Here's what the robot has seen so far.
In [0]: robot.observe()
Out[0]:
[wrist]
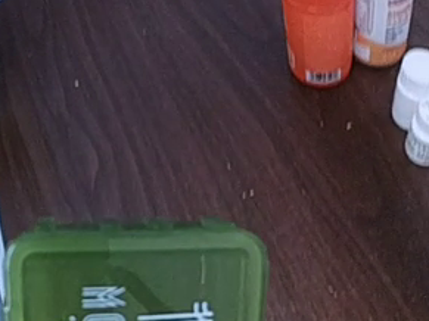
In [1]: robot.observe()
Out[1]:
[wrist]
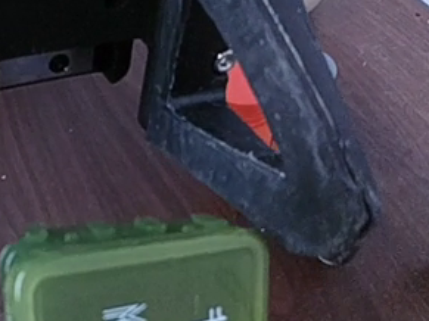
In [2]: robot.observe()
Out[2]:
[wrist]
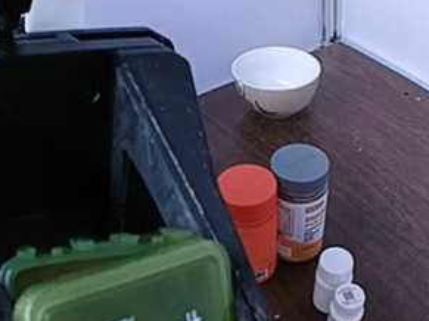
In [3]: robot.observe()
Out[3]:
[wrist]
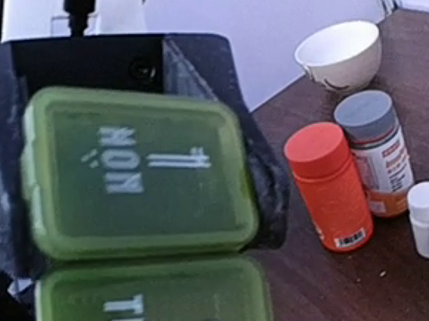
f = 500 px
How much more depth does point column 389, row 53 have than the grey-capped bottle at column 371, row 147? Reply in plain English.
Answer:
From the camera, point column 389, row 53 is more distant than the grey-capped bottle at column 371, row 147 by 282 millimetres.
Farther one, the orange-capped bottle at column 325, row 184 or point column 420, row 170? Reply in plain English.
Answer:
Measured from the camera, the farther of the orange-capped bottle at column 325, row 184 and point column 420, row 170 is point column 420, row 170.
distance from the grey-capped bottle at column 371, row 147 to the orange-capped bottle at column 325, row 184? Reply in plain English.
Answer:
Between the grey-capped bottle at column 371, row 147 and the orange-capped bottle at column 325, row 184, the distance is 51 millimetres.
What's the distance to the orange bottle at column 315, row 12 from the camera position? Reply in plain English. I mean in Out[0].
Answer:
Along the camera's viewing axis, the orange bottle at column 315, row 12 is 330 millimetres out.
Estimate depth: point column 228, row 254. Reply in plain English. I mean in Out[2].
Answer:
Measured from the camera, point column 228, row 254 is 93 millimetres away.
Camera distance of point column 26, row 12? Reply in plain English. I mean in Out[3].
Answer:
The distance from the camera to point column 26, row 12 is 152 millimetres.
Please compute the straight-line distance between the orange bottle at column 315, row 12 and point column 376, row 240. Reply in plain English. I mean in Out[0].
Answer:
The orange bottle at column 315, row 12 and point column 376, row 240 sit about 159 millimetres from each other.
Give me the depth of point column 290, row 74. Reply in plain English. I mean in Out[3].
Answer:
Point column 290, row 74 sits 812 millimetres from the camera.
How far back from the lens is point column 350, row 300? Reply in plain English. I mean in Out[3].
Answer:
The estimated depth of point column 350, row 300 from the camera is 393 millimetres.
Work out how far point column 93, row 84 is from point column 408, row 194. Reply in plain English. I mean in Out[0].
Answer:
Point column 408, row 194 lies at a distance from point column 93, row 84 of about 285 millimetres.
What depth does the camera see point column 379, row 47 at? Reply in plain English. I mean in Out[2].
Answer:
The camera is separated from point column 379, row 47 by 801 millimetres.
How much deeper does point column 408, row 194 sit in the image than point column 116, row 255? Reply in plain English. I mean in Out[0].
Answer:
Seen from the camera, point column 408, row 194 lies further off than point column 116, row 255 by about 274 millimetres.
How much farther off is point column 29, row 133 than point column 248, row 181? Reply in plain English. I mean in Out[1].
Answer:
Measured from the camera, point column 29, row 133 sits behind point column 248, row 181 by 387 millimetres.
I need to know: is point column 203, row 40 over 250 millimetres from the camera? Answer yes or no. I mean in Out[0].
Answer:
Yes.
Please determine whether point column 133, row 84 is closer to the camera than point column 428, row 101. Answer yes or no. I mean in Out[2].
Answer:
Yes.
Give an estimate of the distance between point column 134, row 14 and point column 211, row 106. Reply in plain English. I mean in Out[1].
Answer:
Measured in 3D, the distance from point column 134, row 14 to point column 211, row 106 is 29 millimetres.
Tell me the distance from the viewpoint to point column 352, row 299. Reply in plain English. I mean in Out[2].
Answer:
From where the picture was taken, point column 352, row 299 is about 386 millimetres away.
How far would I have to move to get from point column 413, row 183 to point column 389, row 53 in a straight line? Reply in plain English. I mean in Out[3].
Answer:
Measured in 3D, the distance from point column 413, row 183 to point column 389, row 53 is 307 millimetres.
